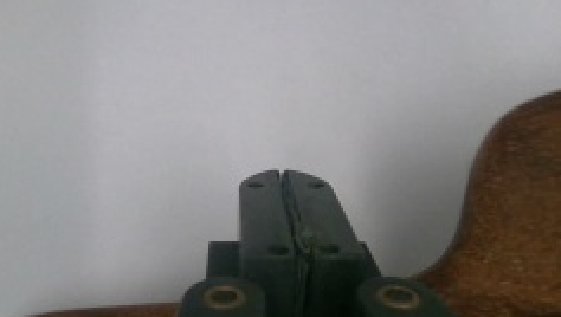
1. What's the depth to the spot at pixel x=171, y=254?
12.7 cm
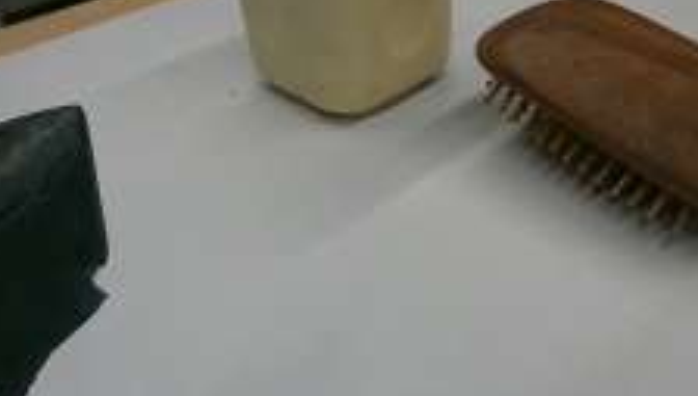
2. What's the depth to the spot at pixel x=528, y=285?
22.8 cm
